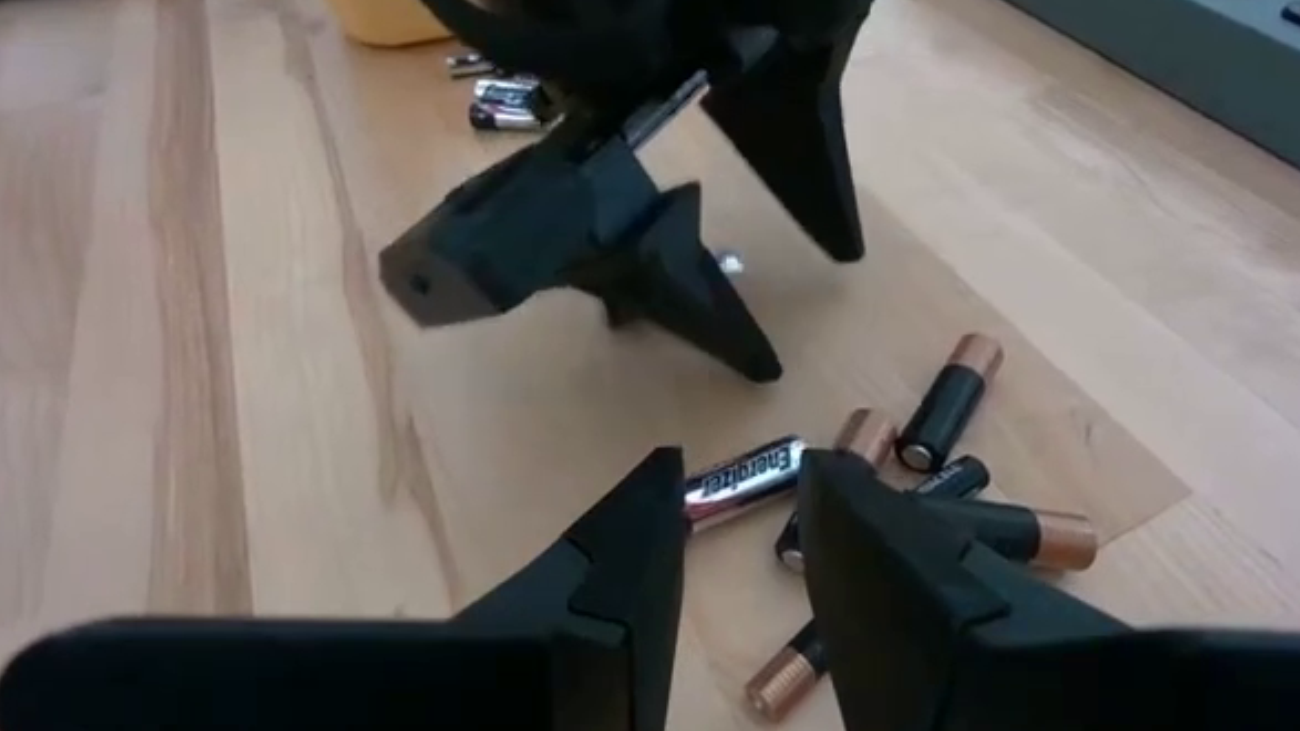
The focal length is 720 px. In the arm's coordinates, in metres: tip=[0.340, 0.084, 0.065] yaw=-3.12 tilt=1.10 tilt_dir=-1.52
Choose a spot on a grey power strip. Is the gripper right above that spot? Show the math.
Grey power strip: pixel (1265, 56)
Going straight down, the gripper lands at: (746, 650)
Offset right in the image ≈ 0.229 m
Offset up in the image ≈ 0.228 m
Image right, in the arm's axes = (cos(yaw), sin(yaw)) = (cos(-3.12), sin(-3.12)) = (-1.000, -0.022)
Image up, in the arm's axes = (-sin(yaw), cos(yaw)) = (0.022, -1.000)
Move = offset right × image right + offset up × image up = 0.229 × (-1.000, -0.022) + 0.228 × (0.022, -1.000) = (-0.224, -0.233) m
Goal = tip + move = (0.340, 0.084) + (-0.224, -0.233) = (0.116, -0.149) m
Length of the move = √((-0.224)² + (-0.233)²) = 0.323 m
Lined up (within 0.02 m)? 0.323 ≥ 0.02, so no
